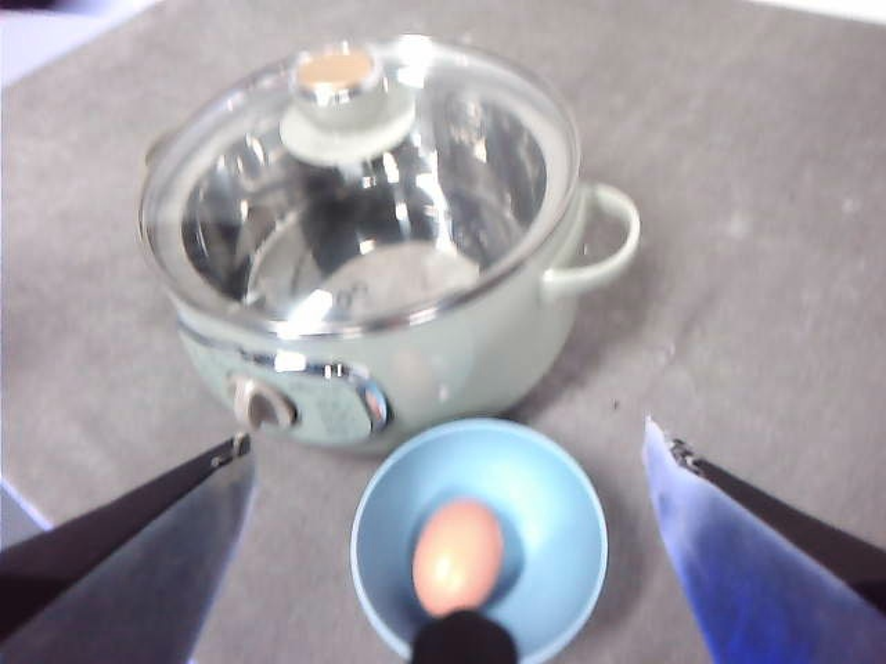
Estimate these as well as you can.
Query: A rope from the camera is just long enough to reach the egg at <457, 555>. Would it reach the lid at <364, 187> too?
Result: no
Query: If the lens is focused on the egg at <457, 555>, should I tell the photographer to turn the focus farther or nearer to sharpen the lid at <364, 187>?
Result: farther
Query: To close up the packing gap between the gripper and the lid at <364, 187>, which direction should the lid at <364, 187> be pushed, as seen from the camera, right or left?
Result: right
